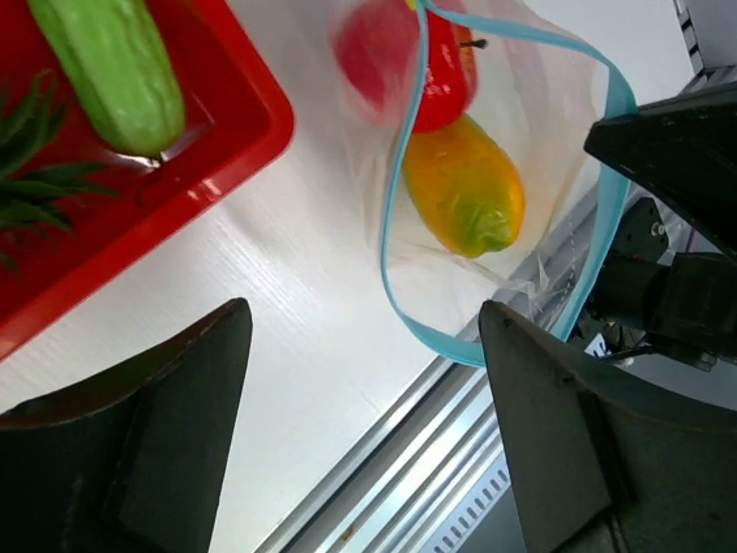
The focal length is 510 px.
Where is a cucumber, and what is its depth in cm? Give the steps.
Pixel: (93, 37)
Endpoints: (56, 57), (148, 11)
Size in pixels = √((148 - 56)² + (57 - 11)²) = 103 px
Physical size ≈ 4.7 cm
Distance from the camera = focal length · physical size / size in pixels = 510 · 4.7 / 103 = 23.3 cm
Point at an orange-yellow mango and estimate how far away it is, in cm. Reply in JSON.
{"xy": [461, 196], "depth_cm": 27.2}
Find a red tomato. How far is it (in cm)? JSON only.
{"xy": [406, 51], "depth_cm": 24.4}
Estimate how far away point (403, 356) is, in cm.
40.2
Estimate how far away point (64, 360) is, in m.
0.286
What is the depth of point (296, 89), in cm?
32.7
